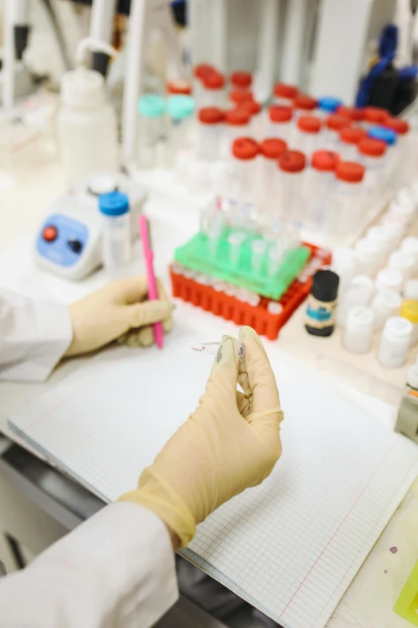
Query: I'd like to know the width of the white squeeze bottle at pixel (86,119). Report lengths in cm. A rough figure will do. Write numbers in words.
Result: Seven centimetres
Query: I'd like to know the width of the test tube with red cap at pixel (320,193). Report lengths in cm. A rough figure will do. Write numbers in words.
Result: Three centimetres
Query: I'd like to know the width of the small sample vial at pixel (115,231). Report lengths in cm. A rough figure will do. Write numbers in words.
Result: Three centimetres
Query: Give me the longest visible dimension of the small sample vial at pixel (115,231). Report lengths in cm. A rough figure will do. Write numbers in words.
Result: Nine centimetres
Query: What size is the test tube with red cap at pixel (320,193) along its longest edge, in cm? A rough figure will do. Write numbers in words.
Result: Eleven centimetres
